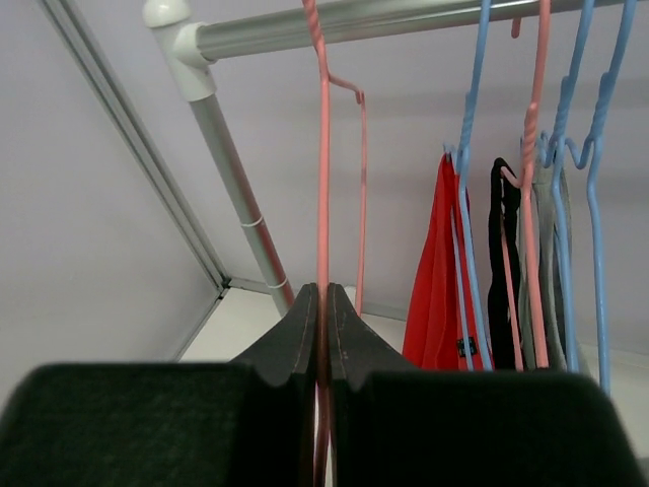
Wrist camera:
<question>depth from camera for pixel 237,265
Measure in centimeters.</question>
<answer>about 79.9 centimeters</answer>
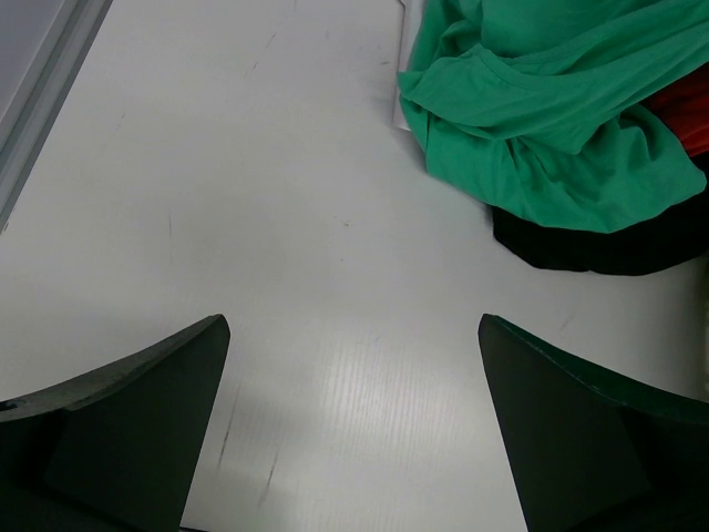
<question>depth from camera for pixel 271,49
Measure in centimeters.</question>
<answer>about 42.3 centimeters</answer>
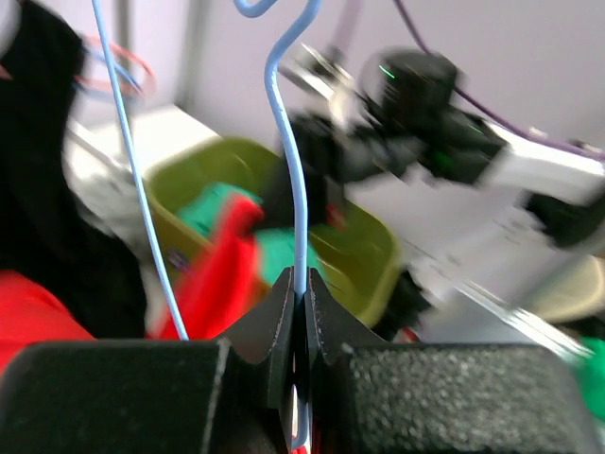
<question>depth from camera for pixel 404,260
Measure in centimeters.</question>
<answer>about 89.0 centimeters</answer>
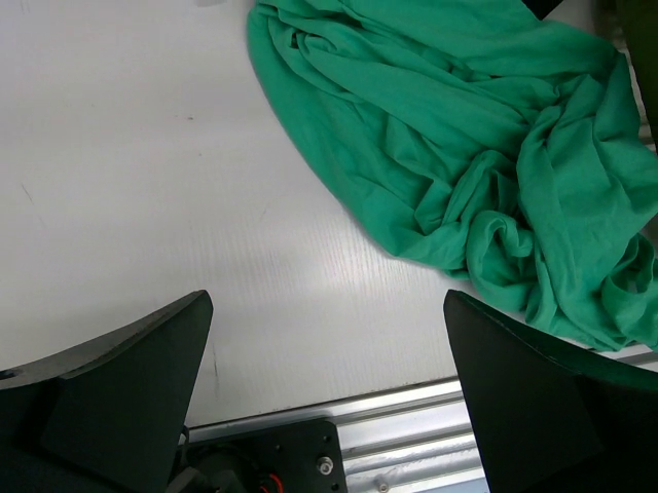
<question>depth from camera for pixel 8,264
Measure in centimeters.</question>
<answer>about 33.6 centimeters</answer>
